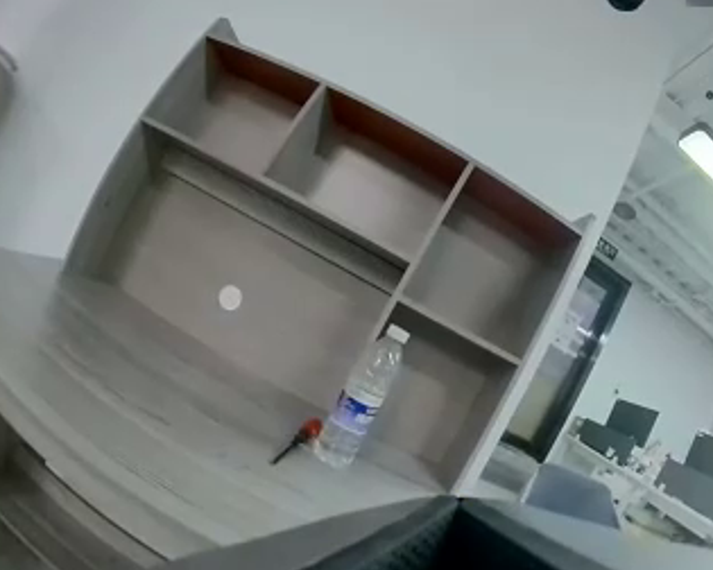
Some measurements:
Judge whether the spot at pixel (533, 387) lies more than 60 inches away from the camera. Yes
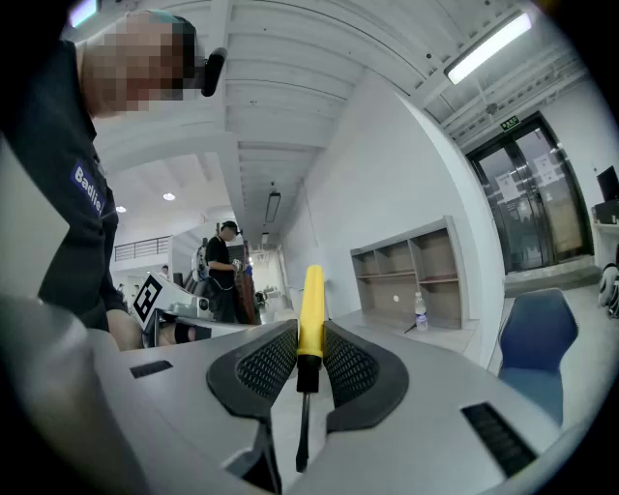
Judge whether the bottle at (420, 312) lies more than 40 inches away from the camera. No
